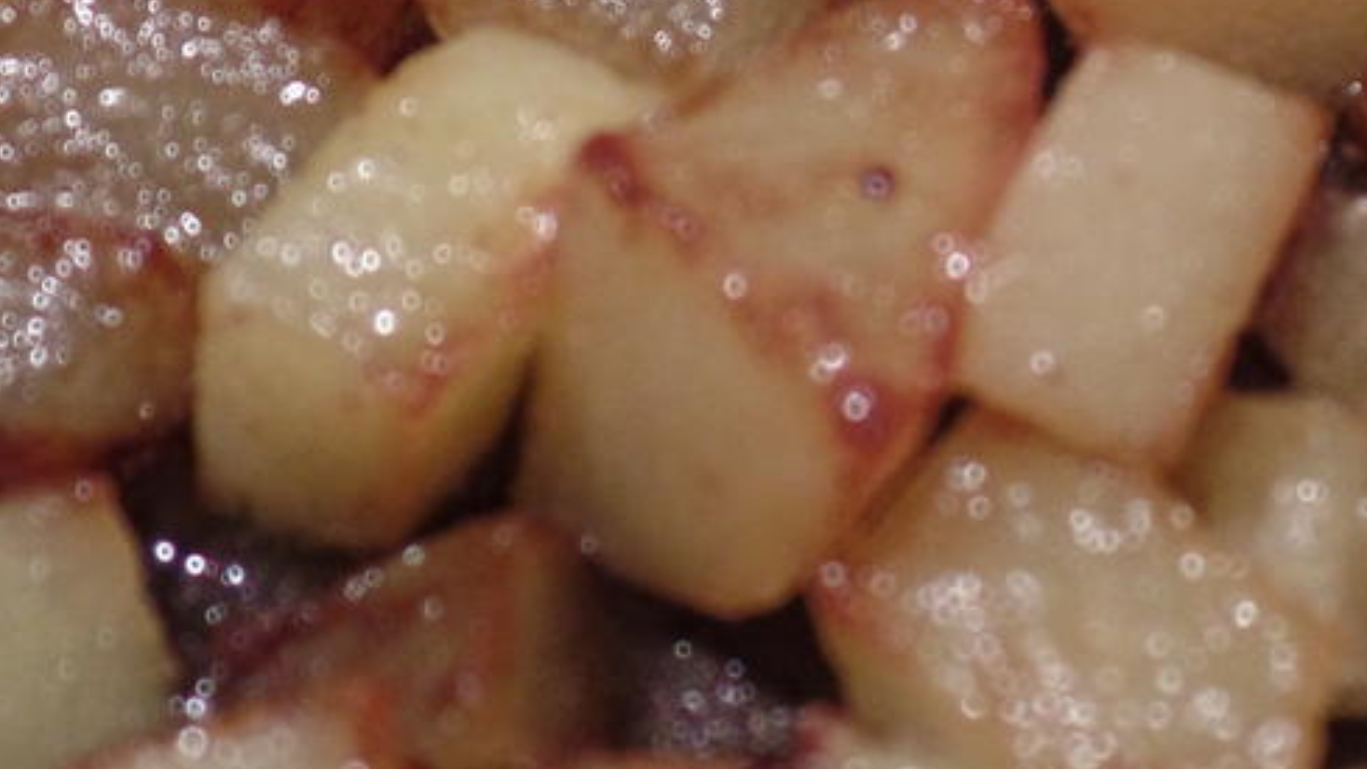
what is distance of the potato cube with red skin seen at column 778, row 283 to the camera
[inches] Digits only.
5.0

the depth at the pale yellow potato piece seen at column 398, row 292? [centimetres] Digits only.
13.0

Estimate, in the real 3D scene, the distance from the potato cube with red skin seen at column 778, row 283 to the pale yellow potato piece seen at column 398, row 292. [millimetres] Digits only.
13

